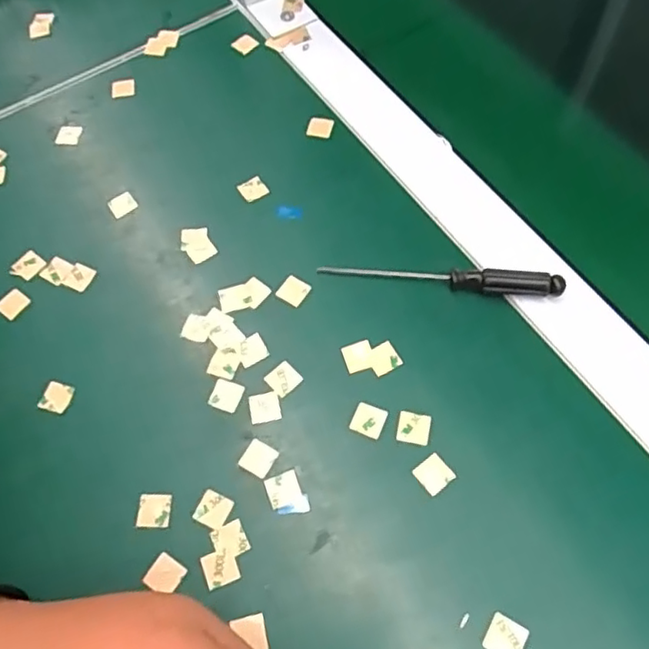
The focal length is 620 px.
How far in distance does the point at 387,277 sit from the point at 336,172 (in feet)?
0.273

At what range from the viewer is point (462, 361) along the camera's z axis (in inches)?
12.88

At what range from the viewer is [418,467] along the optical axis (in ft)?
0.991

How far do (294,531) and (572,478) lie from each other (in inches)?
5.26

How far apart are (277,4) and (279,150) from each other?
140 mm

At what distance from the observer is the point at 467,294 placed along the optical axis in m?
0.342

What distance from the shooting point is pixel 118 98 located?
430mm

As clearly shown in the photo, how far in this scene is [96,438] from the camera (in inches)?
12.63

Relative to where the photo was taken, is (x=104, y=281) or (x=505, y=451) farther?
(x=104, y=281)

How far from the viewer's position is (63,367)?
1.110 ft

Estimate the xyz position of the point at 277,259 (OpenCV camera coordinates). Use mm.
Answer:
(-27, -38, 359)

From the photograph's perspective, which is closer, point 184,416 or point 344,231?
point 184,416

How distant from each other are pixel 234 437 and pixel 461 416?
11.6cm

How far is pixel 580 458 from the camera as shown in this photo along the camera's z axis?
0.295m

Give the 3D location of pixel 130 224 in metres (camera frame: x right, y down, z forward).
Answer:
(-0.120, -0.061, 0.381)

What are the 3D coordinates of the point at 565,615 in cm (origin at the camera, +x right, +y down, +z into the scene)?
(10.5, 12.6, 26.8)

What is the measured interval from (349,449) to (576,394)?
118 millimetres

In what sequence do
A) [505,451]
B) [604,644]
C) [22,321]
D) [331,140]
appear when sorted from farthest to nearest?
[331,140]
[22,321]
[505,451]
[604,644]

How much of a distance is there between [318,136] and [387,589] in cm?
27.5

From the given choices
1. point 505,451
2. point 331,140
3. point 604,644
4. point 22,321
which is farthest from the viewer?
point 331,140

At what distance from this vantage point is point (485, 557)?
11.04 inches

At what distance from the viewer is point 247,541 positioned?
29.2cm

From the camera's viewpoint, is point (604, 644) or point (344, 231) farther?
point (344, 231)
